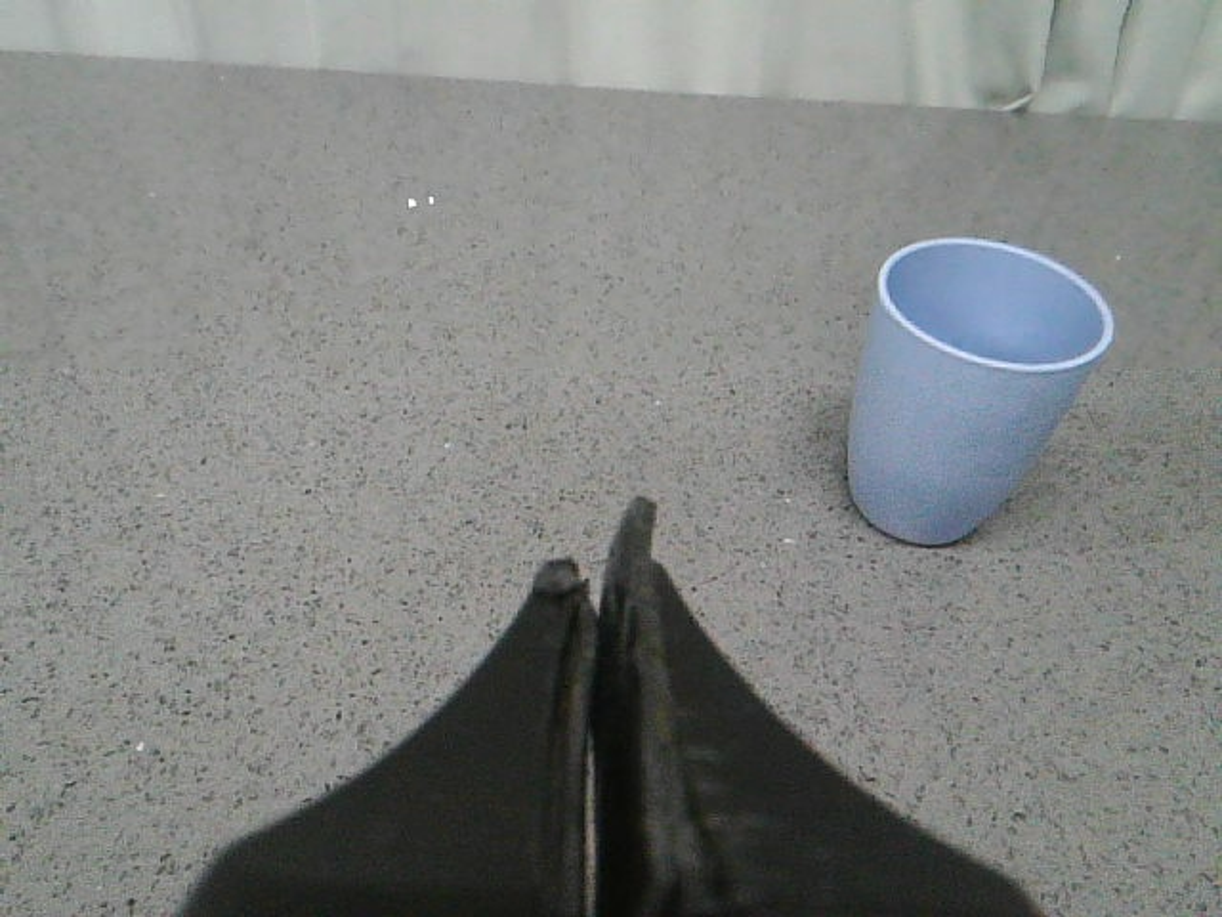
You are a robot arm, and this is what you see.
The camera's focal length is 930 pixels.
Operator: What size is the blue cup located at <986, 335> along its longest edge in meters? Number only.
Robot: 0.118
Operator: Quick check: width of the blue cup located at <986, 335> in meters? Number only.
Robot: 0.073
